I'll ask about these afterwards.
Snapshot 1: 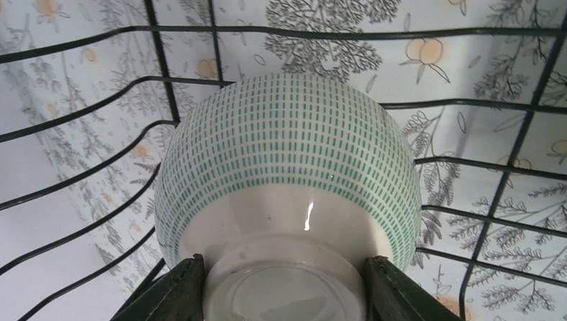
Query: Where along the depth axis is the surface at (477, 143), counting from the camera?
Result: around 14.9 centimeters
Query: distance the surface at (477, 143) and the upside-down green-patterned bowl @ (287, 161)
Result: around 10.9 centimeters
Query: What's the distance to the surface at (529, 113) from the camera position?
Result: around 13.5 centimeters
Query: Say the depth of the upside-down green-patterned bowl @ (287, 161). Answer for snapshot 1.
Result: around 9.0 centimeters
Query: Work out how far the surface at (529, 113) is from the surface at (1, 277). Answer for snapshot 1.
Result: around 42.9 centimeters
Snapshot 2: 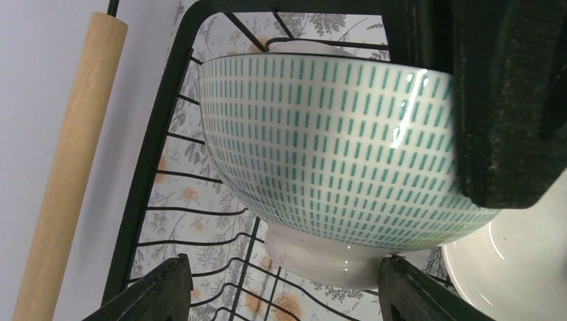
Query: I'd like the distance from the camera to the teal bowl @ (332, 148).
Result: around 6.2 centimeters
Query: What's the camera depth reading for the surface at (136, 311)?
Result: around 6.2 centimeters
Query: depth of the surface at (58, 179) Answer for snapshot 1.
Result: around 33.1 centimeters
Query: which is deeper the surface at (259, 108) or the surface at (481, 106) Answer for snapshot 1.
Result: the surface at (481, 106)
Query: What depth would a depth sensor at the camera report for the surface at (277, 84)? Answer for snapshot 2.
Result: around 6.4 centimeters
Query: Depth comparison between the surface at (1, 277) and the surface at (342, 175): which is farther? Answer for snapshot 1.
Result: the surface at (1, 277)
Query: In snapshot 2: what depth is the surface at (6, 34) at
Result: around 26.5 centimeters
